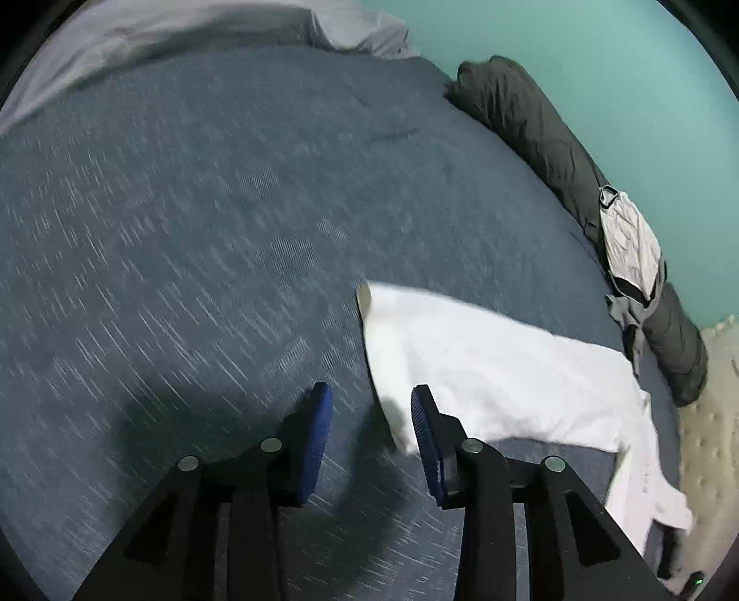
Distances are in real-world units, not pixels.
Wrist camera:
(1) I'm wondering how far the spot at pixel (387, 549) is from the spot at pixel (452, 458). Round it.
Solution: Roughly 0.10m in a straight line.
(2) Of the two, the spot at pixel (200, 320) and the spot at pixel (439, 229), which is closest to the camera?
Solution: Looks like the spot at pixel (200, 320).
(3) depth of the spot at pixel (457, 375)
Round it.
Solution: Looks like 0.19m.
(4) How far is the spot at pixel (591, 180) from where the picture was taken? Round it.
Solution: Roughly 0.61m from the viewpoint.
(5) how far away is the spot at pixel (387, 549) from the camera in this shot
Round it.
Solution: Roughly 0.12m.
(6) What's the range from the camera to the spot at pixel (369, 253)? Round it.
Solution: Maybe 0.20m.
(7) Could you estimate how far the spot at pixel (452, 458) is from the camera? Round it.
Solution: About 0.08m.
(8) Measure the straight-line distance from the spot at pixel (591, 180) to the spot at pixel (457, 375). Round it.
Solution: About 0.88m, straight-line.
